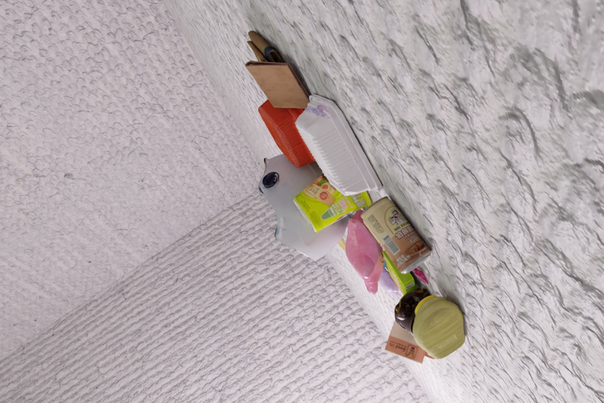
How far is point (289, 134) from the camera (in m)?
1.033
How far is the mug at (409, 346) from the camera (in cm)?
113.8
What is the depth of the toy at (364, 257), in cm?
109.8
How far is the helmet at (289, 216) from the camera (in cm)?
117.1
